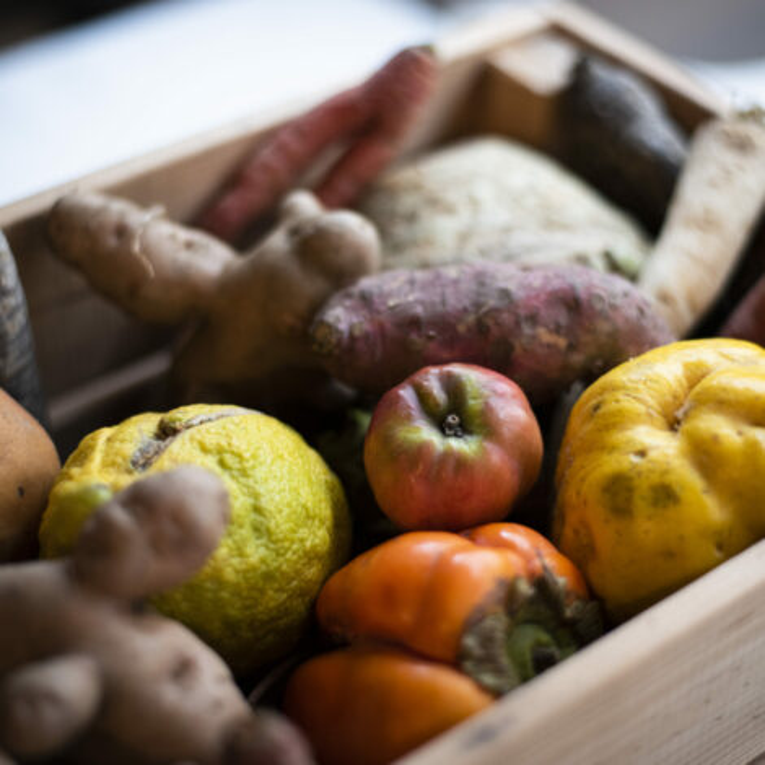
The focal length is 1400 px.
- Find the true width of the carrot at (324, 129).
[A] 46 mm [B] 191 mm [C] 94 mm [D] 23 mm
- [A] 46 mm
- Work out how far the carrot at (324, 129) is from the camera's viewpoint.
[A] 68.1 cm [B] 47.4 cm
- [A] 68.1 cm
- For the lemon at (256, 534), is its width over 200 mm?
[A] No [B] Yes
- [A] No
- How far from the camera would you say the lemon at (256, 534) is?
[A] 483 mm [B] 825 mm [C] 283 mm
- [A] 483 mm
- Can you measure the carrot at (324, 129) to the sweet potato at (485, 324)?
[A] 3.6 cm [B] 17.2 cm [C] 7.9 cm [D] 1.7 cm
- [B] 17.2 cm
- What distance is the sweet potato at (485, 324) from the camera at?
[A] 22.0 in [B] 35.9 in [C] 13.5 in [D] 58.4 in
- [A] 22.0 in
